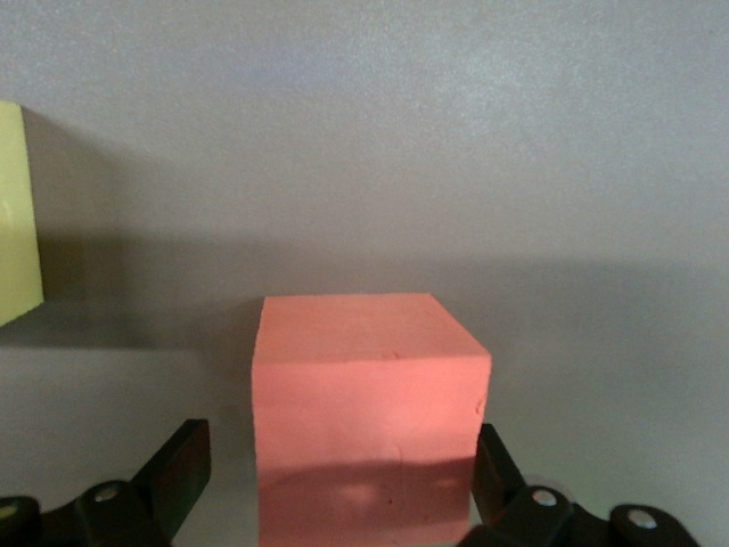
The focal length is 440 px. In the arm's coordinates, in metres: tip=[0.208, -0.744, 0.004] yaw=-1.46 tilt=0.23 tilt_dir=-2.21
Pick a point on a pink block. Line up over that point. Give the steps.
Pink block: at (370, 382)
Where the gripper would land: (340, 445)
Error right in the picture ~ 0.005 m
Error up in the picture ~ 0.047 m
Picture right, in the arm's axes = (cos(yaw), sin(yaw)) = (cos(-1.46), sin(-1.46)) = (0.111, -0.994)
Picture up, in the arm's axes = (-sin(yaw), cos(yaw)) = (0.994, 0.111)
Move = error right * picture right + error up * picture up = 0.005 * (0.111, -0.994) + 0.047 * (0.994, 0.111) = (0.047, 0.000) m
Goal = tip + move = (0.208, -0.744) + (0.047, 0.000) = (0.255, -0.744) m
Length of the move = sqrt(0.047**2 + 0.000**2) = 0.047 m
Lined up already (within 0.02 m)? 0.047 >= 0.02, so no
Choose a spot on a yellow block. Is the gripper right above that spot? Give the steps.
Yellow block: at (21, 287)
Where the gripper would land: (340, 445)
Error right in the picture ~ -0.095 m
Error up in the picture ~ 0.066 m
Picture right, in the arm's axes = (cos(yaw), sin(yaw)) = (cos(-1.46), sin(-1.46)) = (0.111, -0.994)
Picture up, in the arm's axes = (-sin(yaw), cos(yaw)) = (0.994, 0.111)
Move = error right * picture right + error up * picture up = -0.095 * (0.111, -0.994) + 0.066 * (0.994, 0.111) = (0.055, 0.102) m
Goal = tip + move = (0.208, -0.744) + (0.055, 0.102) = (0.263, -0.642) m
Length of the move = sqrt(0.055**2 + 0.102**2) = 0.116 m
Lined up (within 0.02 m)? 0.116 >= 0.02, so no
